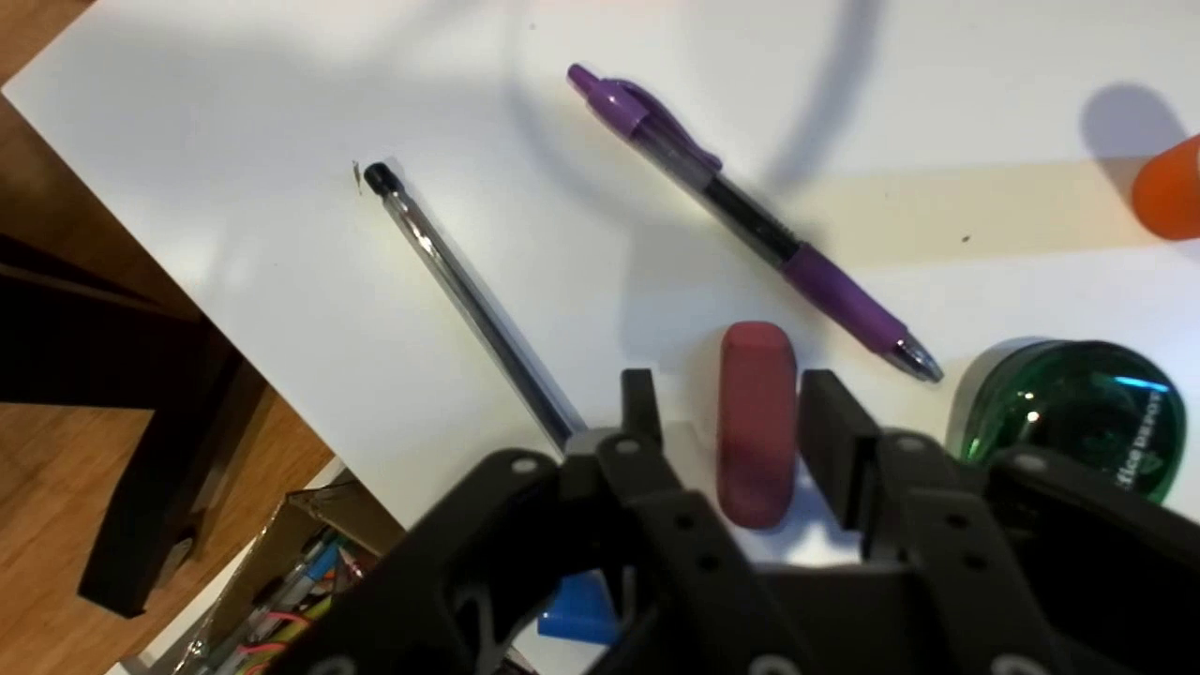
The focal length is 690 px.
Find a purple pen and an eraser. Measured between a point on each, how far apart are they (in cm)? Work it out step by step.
Purple pen: pixel (751, 220), depth: about 20.4 cm
Eraser: pixel (757, 422), depth: about 18.8 cm
Difference across the image: about 5.8 cm
Depth difference = 20.4 - 18.8 = 1.6 cm
Total distance = sqrt(difference across the image^2 + depth difference^2) = sqrt(5.8^2 + 1.6^2) = 6.0 cm
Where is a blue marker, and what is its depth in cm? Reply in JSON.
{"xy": [579, 608], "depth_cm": 18.6}
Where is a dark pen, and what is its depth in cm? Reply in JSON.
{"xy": [468, 299], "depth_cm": 20.9}
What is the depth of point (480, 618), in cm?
9.7
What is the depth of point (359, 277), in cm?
21.4
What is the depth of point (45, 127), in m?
0.223
